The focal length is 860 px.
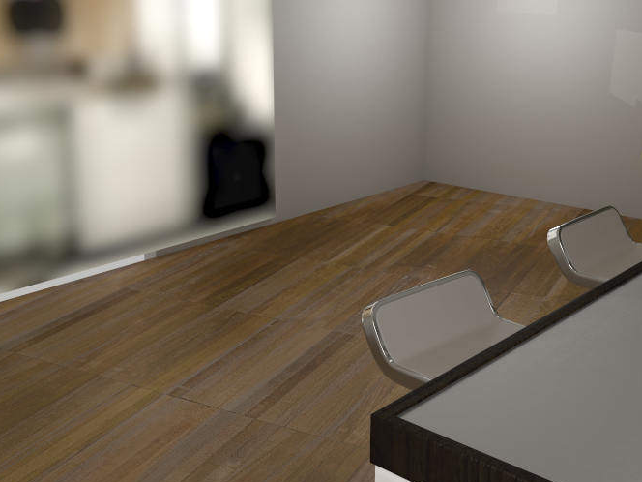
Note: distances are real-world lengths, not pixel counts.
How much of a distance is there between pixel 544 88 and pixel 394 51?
1.10 m

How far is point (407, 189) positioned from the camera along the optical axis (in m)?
6.60

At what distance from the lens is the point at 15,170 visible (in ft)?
13.7

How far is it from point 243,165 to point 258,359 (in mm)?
1960

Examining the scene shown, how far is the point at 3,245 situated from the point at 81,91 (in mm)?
883

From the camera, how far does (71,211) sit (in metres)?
4.47

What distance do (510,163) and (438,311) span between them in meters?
4.51

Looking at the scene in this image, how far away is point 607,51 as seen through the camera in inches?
224

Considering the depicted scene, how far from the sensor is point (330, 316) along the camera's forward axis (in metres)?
4.13

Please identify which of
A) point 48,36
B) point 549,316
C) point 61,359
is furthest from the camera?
point 48,36

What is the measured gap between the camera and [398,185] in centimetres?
666

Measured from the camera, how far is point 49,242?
4.41 meters

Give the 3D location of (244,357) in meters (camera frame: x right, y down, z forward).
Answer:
(-0.33, 0.50, 3.67)

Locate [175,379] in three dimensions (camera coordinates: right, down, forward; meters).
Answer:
(-0.59, 0.56, 3.46)

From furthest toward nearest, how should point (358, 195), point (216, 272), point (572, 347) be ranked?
point (358, 195), point (216, 272), point (572, 347)

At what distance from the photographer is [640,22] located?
5.50 metres

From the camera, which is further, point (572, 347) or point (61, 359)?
point (61, 359)

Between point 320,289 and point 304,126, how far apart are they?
5.30 ft

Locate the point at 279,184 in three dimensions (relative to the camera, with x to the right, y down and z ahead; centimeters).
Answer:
(-27, -37, 566)

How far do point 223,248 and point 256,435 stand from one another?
7.29ft

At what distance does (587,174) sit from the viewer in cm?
598

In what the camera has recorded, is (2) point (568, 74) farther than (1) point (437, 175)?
No

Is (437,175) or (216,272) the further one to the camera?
(437,175)
